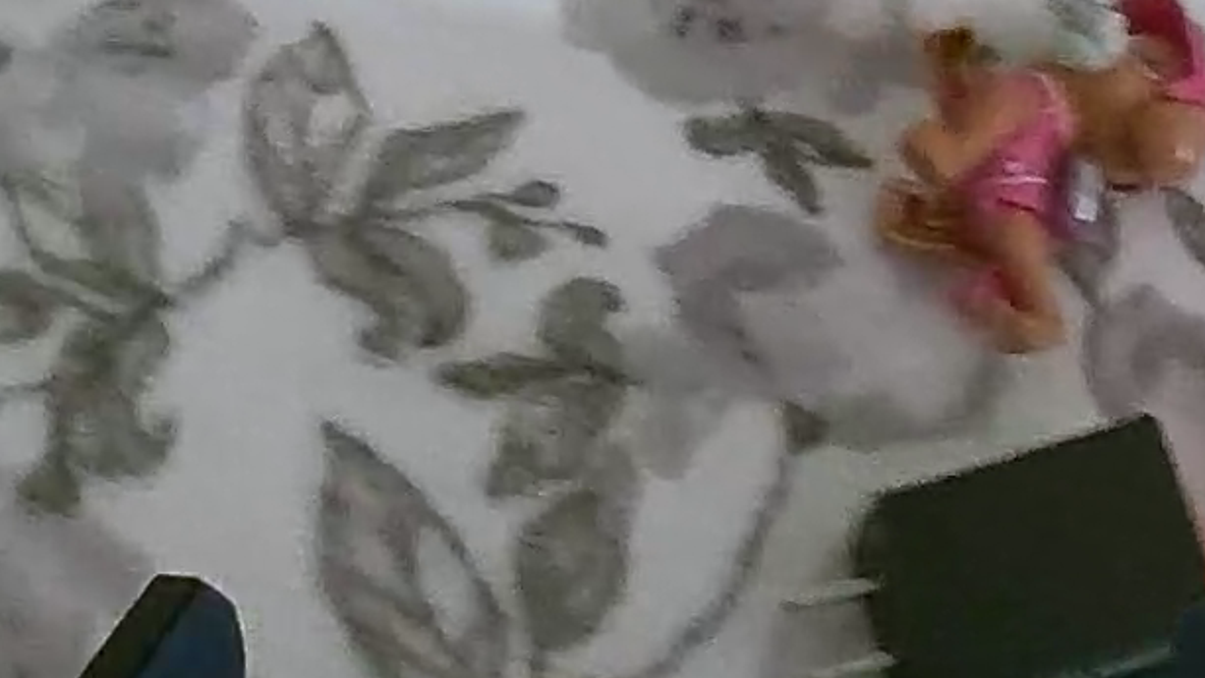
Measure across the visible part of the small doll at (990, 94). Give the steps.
Physical span ≈ 4.7 cm
Opposite edges: (923, 41), (1111, 190)
Span in the image = √((1111 − 923)² + (190 − 41)²) = 240 px
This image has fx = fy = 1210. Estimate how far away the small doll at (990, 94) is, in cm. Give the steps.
Depth = focal length × physical span / span in the image = 1210 × 4.7 / 240 = 23.7 cm
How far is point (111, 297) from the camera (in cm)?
21.1
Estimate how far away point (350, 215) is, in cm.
22.5
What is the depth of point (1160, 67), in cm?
22.5
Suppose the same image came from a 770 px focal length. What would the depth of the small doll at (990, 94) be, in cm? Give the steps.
Depth = focal length × physical span / span in the image = 770 × 4.7 / 240 = 15.1 cm
